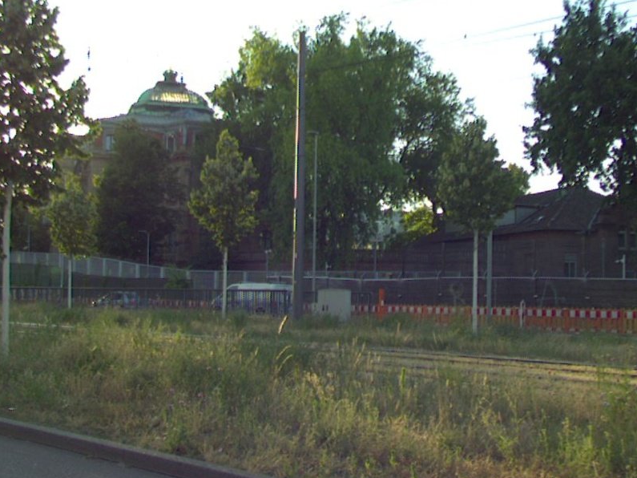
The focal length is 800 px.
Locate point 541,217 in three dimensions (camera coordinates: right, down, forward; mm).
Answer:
(18303, -1668, 67295)

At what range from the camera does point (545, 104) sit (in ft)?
125

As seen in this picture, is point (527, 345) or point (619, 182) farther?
point (619, 182)

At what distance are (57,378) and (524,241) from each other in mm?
59928

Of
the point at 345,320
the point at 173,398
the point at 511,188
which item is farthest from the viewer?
the point at 345,320

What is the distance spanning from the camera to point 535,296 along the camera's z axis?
37763 millimetres

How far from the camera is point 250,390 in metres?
8.84

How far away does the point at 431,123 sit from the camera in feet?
258

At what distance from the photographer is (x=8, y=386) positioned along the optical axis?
10.0 m

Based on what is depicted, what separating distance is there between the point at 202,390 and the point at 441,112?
70954 millimetres

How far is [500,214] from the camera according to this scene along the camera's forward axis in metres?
22.2

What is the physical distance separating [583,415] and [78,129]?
341 inches

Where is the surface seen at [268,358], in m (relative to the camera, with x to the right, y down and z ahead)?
(-0.70, 1.61, 10.96)

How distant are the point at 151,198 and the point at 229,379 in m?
64.5

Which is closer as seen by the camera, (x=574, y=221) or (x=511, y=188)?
(x=511, y=188)

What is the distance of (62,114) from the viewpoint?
1253 cm

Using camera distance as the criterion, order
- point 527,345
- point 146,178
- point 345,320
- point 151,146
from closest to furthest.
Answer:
1. point 527,345
2. point 345,320
3. point 146,178
4. point 151,146

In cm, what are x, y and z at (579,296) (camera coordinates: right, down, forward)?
(1161, 253, 3641)

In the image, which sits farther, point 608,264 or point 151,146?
point 151,146

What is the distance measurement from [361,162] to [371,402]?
48.0 m

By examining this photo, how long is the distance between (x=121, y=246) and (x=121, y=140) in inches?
372

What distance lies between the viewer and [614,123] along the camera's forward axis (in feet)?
122

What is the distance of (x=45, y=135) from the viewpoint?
11767 millimetres
